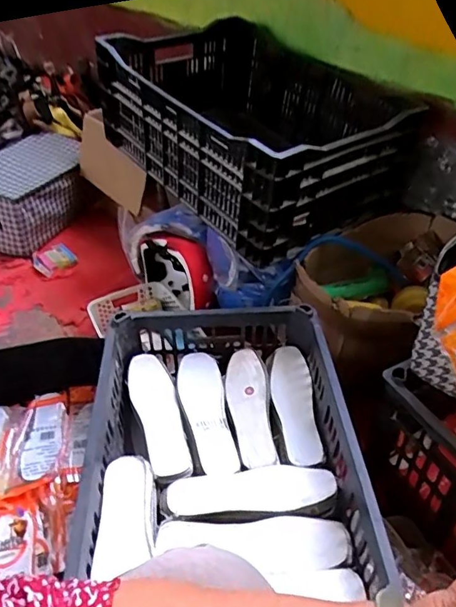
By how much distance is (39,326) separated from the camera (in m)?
1.227

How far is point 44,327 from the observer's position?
1232mm

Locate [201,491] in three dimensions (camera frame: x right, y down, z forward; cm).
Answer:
(-3.7, 25.5, 67.9)

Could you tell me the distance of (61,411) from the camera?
0.969m

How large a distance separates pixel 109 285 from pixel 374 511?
3.116 feet

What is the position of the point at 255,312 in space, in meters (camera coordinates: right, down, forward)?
(0.047, 0.015, 0.861)

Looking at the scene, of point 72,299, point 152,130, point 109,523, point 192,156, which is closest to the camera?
point 109,523

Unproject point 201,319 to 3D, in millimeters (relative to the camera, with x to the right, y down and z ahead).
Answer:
(-46, 28, 865)

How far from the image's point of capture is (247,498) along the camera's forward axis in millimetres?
670

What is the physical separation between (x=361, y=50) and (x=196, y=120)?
0.409 metres

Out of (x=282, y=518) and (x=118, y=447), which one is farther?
(x=118, y=447)

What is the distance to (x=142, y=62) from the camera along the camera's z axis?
1.120m

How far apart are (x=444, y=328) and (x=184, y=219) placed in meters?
0.940

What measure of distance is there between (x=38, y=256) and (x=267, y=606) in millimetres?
1316

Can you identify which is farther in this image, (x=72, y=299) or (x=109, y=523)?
(x=72, y=299)

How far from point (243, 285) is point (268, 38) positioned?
616 millimetres

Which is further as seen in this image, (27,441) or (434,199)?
(434,199)

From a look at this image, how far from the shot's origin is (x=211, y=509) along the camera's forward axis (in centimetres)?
65.9

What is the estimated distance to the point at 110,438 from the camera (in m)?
0.727

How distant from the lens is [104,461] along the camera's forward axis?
671 millimetres

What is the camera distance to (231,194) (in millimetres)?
955

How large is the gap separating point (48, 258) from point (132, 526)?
38.32 inches

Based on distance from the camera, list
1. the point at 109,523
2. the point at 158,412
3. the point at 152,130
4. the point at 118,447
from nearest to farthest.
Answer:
the point at 109,523 < the point at 118,447 < the point at 158,412 < the point at 152,130
